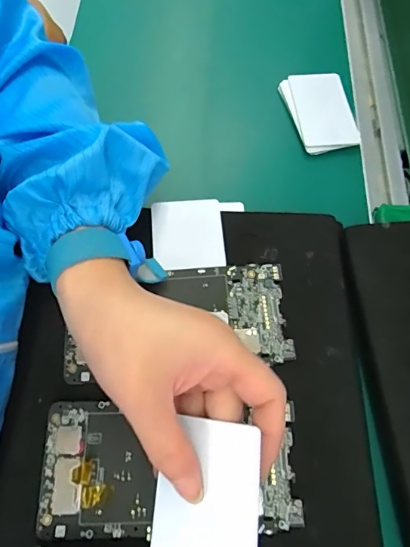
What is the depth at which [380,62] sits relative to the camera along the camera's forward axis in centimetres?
45.1

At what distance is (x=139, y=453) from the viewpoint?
0.946ft

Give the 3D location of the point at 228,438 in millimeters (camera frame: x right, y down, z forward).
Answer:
(12, 80, 230)

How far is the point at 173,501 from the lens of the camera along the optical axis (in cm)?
23.5

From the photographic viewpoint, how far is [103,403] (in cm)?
29.5

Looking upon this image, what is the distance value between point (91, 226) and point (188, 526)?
0.16 metres

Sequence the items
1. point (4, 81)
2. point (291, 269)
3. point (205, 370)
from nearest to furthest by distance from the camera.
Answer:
1. point (205, 370)
2. point (4, 81)
3. point (291, 269)

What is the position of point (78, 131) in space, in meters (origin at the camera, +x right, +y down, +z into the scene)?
(-0.077, -0.087, 0.248)

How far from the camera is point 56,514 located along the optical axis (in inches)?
10.96

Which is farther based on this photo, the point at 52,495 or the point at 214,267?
the point at 214,267

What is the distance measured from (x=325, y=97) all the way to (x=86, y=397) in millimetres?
343

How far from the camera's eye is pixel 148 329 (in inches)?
8.71

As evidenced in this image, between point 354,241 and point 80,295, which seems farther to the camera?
point 354,241

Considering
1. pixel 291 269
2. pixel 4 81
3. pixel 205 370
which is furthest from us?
pixel 291 269

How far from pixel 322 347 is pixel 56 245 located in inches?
7.68

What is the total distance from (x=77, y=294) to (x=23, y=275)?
7.0 centimetres

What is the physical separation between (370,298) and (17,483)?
266mm

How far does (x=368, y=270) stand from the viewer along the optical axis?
1.092ft

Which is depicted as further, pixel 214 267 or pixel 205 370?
pixel 214 267

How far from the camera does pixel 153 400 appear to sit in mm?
217

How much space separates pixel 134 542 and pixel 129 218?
0.627 ft

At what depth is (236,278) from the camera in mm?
323

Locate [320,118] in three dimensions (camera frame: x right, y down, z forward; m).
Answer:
(0.114, -0.154, 0.404)
